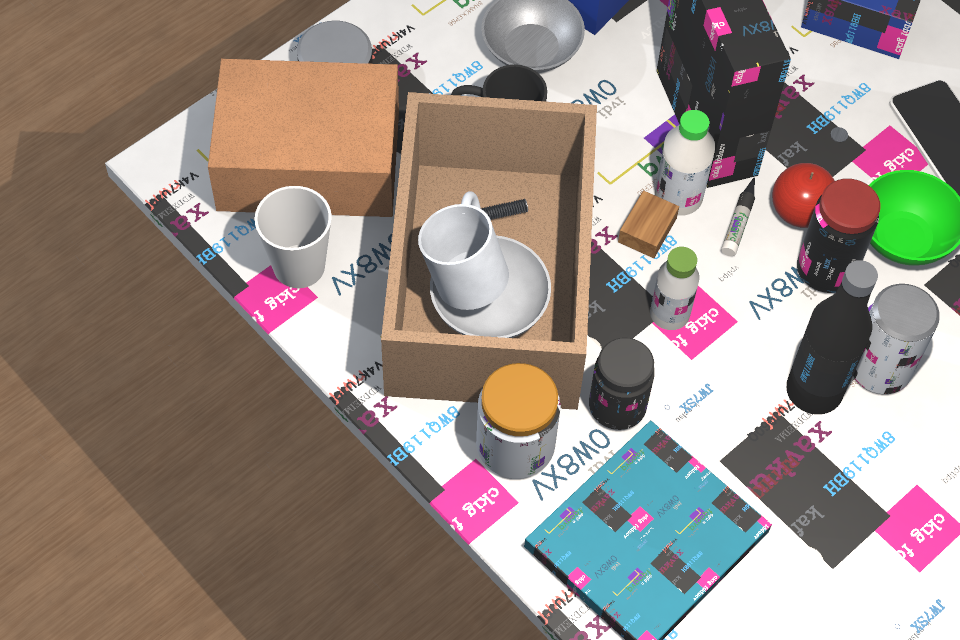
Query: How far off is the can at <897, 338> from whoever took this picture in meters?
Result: 1.73 meters
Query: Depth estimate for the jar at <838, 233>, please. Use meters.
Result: 1.79 meters
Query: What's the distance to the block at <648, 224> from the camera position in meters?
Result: 1.90 meters
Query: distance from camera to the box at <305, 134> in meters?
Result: 1.88 meters
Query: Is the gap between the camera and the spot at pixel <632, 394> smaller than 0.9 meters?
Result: No
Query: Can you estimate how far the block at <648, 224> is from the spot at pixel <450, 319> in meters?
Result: 0.24 meters
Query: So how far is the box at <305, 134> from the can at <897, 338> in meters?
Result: 0.65 meters
